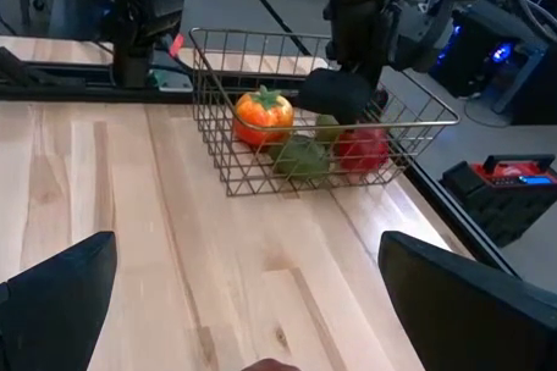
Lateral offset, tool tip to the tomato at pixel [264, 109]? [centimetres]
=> Approximately 4.3 centimetres right.
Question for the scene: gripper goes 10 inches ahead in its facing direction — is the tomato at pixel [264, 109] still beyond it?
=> Yes
